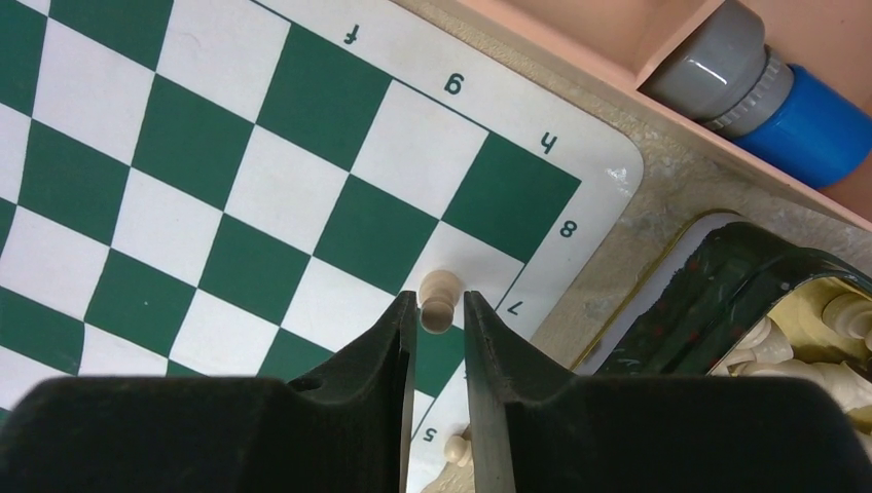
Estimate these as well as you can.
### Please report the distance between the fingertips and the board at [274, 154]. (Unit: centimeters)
approx. 7.9 cm

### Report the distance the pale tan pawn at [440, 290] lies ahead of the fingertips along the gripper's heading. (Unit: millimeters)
approx. 11 mm

